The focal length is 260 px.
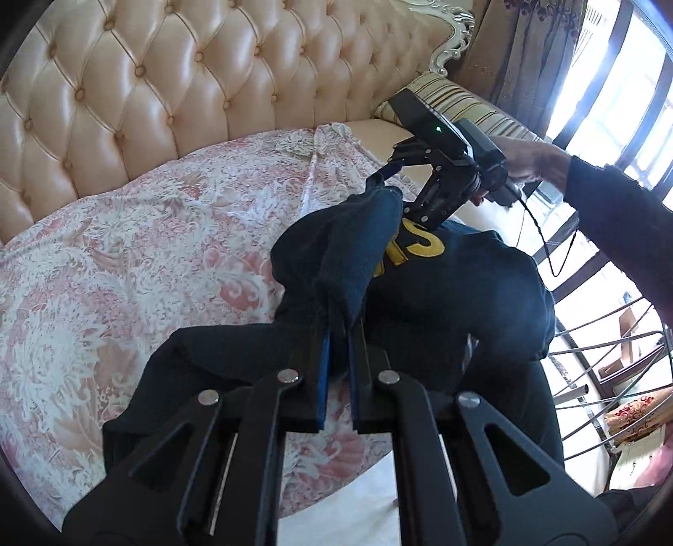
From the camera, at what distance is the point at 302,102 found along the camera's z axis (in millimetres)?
565

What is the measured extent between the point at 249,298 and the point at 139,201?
28.5cm

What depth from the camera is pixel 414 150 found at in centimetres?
24.1

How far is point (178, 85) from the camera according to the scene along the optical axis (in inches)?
13.75

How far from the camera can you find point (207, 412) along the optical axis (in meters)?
0.060

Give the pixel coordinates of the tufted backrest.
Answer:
[168,84]

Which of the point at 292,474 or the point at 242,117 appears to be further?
the point at 242,117

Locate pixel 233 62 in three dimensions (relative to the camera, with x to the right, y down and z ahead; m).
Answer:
(-0.212, -0.426, 0.382)

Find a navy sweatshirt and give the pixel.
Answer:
(454, 286)

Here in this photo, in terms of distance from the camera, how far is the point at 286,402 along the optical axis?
72 millimetres

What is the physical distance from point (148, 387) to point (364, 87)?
33.01 inches

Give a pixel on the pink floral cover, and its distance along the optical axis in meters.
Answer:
(125, 251), 0.276 meters

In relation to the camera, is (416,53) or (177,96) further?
(416,53)

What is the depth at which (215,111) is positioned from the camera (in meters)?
0.444

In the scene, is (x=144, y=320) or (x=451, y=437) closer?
(x=451, y=437)

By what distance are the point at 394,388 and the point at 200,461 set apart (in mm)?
61

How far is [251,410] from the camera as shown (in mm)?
63

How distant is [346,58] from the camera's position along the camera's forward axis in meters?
0.528

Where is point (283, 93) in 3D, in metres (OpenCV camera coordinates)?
(-0.125, -0.420, 0.514)

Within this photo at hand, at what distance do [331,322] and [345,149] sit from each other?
19.31 inches
